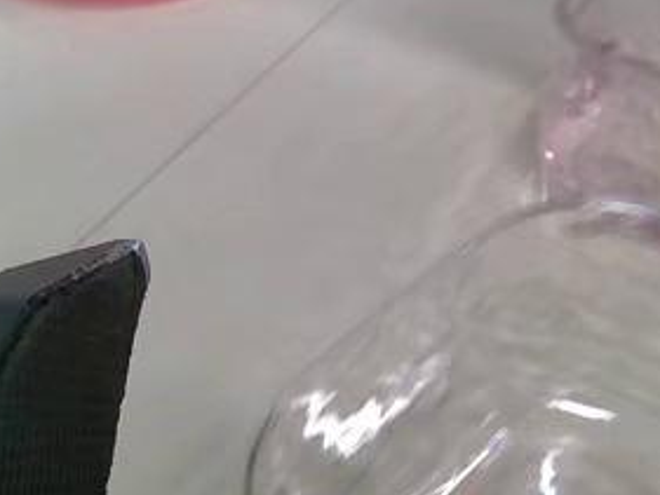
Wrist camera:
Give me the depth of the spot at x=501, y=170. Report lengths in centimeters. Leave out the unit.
37.1
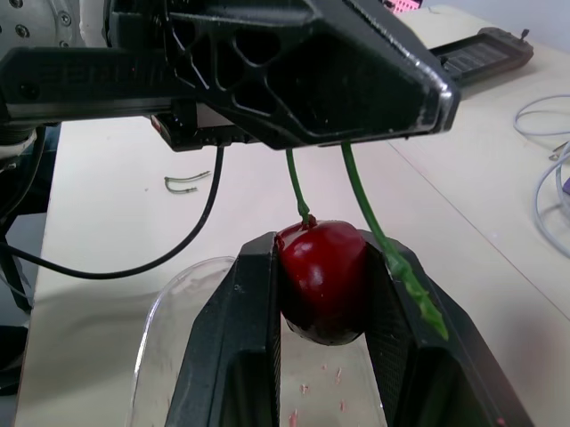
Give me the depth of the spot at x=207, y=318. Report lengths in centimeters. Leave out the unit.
6.4
